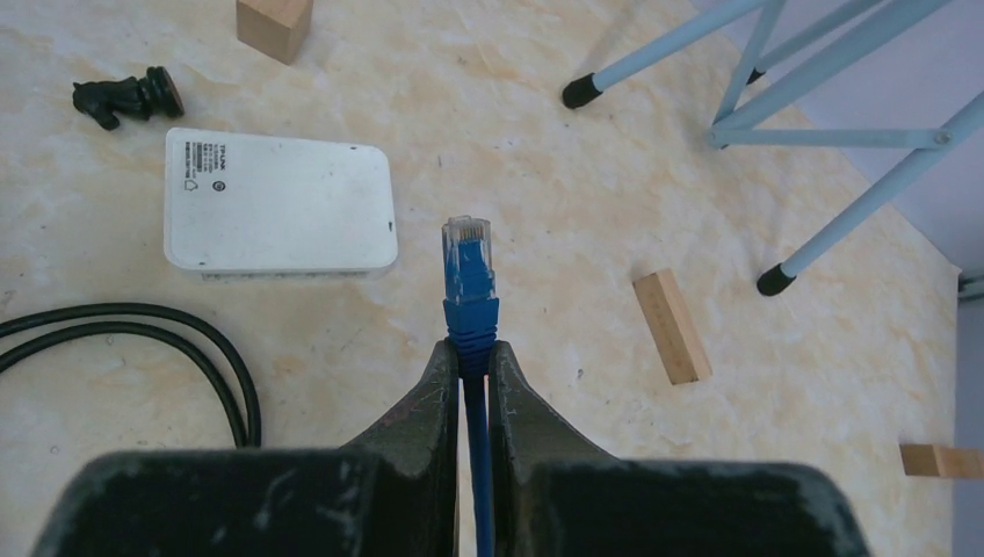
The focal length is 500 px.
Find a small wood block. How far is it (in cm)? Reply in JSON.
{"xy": [934, 461], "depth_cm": 40.3}
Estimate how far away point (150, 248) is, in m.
0.230
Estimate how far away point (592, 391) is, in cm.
31.0
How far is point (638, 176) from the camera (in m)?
0.385
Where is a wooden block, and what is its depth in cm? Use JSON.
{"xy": [657, 290], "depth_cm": 33.2}
